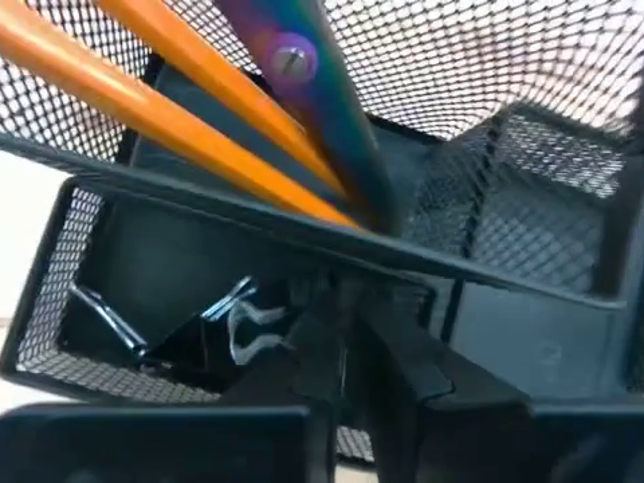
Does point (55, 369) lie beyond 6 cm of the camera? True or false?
True
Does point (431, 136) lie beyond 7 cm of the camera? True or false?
True
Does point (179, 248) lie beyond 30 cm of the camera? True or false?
False
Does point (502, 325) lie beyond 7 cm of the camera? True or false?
True
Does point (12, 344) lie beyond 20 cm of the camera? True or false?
False
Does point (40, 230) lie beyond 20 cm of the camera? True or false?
False
